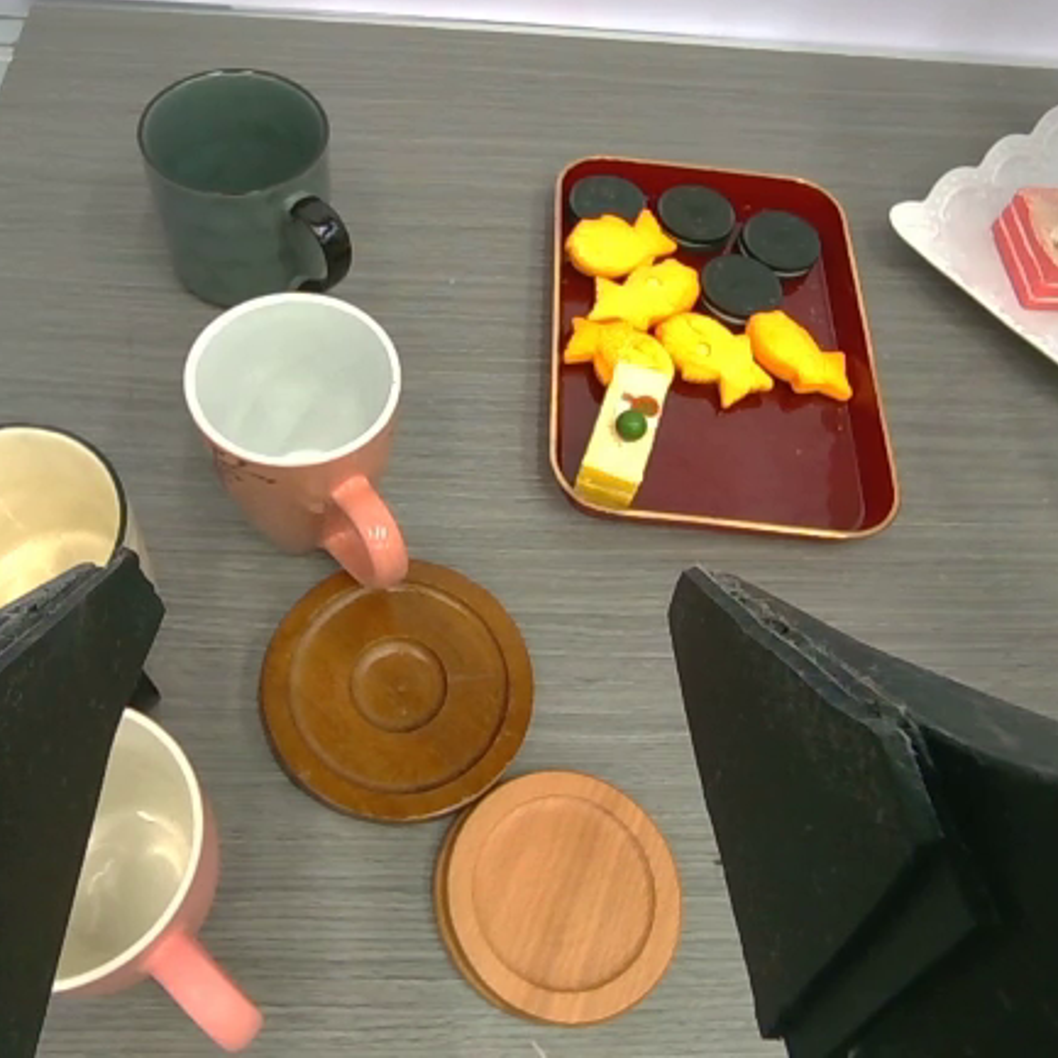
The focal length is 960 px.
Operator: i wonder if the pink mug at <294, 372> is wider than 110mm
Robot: no
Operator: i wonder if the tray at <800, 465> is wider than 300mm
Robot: no
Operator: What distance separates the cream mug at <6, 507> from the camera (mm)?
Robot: 387mm
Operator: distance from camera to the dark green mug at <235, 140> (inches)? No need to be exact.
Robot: 20in
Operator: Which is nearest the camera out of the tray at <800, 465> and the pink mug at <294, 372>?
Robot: the pink mug
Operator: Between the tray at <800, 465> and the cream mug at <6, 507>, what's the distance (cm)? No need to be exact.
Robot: 37cm
